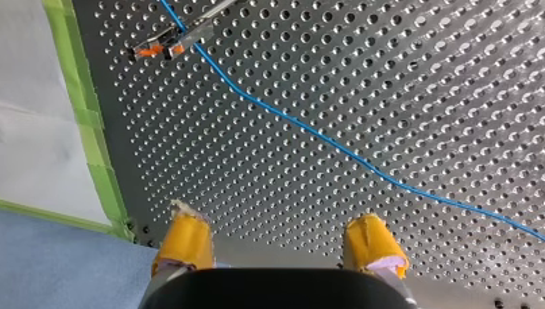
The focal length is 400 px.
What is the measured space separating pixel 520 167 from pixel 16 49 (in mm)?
594

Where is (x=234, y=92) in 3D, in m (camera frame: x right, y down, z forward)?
(-0.042, -0.068, 0.447)

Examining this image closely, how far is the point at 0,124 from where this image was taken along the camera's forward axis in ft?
2.033

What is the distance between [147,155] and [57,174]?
0.190 meters

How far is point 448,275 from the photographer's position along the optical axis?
19.69 inches

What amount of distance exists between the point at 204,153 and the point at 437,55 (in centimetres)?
28.7

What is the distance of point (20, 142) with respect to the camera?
620 mm

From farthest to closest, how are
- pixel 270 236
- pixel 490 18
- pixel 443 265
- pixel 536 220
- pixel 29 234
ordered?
1. pixel 29 234
2. pixel 270 236
3. pixel 443 265
4. pixel 536 220
5. pixel 490 18

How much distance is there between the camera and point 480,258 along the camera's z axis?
0.470 m

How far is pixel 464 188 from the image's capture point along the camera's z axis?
0.433m

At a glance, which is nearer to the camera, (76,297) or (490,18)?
(490,18)

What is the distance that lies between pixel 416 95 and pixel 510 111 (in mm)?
83

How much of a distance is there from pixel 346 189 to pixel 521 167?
176 millimetres

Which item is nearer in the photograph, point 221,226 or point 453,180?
point 453,180

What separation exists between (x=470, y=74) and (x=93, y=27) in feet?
1.280

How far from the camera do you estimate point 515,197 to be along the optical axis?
41.5 cm

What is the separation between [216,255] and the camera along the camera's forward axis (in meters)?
0.618

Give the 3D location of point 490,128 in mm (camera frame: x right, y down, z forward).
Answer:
(205, -24, 384)

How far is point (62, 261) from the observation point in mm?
807

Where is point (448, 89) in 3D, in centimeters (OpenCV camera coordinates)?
(16.1, -5.9, 37.6)

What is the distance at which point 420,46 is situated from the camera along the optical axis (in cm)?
36.3

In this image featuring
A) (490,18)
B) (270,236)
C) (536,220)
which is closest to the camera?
(490,18)

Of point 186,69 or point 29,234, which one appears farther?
point 29,234
